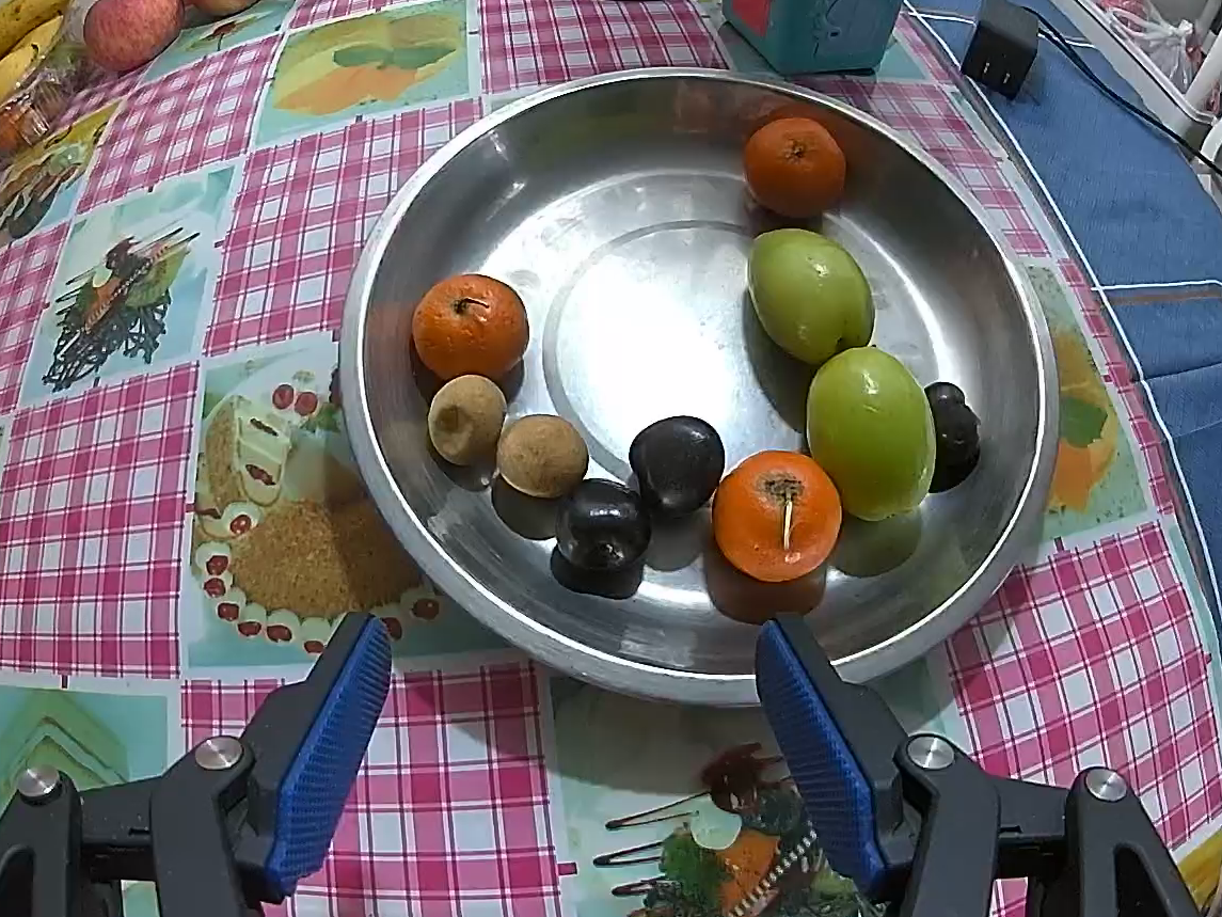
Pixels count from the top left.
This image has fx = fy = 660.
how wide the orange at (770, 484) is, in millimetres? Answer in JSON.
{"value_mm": 35}
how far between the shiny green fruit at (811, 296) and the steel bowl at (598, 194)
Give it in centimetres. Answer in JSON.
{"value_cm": 10.3}
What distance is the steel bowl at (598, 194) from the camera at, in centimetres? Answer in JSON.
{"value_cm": 24.6}
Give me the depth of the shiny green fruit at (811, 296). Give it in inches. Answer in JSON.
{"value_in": 7.3}
